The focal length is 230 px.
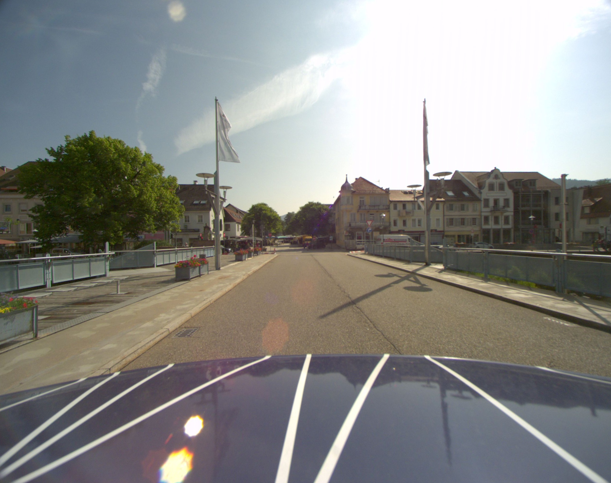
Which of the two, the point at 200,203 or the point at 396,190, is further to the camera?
the point at 396,190

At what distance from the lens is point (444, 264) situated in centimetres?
1028

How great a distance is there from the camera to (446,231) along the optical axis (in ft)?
146

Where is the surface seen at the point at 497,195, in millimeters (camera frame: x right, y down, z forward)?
(38271, -9056, 44933)

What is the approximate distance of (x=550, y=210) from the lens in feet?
151

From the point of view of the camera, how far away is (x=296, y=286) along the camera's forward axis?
8.33 m

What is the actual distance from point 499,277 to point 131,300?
11.3 metres

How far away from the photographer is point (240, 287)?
27.3 ft

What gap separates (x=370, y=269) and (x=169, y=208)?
27244 millimetres

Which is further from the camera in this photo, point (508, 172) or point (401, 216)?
point (508, 172)

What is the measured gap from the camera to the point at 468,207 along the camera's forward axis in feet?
146

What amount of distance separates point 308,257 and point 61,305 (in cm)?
1627

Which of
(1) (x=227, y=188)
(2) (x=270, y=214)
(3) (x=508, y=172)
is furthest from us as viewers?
(3) (x=508, y=172)

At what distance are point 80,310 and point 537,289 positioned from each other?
11804mm

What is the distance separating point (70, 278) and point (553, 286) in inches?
591

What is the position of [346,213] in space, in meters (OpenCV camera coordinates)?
(7.79, -5.28, 42.83)

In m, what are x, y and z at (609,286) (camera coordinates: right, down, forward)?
(6.47, 0.96, 4.78)

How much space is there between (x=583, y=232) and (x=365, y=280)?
74.2 m

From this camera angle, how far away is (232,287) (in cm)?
801

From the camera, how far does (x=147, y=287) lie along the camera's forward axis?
26.9ft

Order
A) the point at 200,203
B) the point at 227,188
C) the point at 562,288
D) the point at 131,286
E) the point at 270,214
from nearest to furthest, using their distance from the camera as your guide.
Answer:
1. the point at 562,288
2. the point at 131,286
3. the point at 227,188
4. the point at 200,203
5. the point at 270,214

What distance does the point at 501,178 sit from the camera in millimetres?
44915
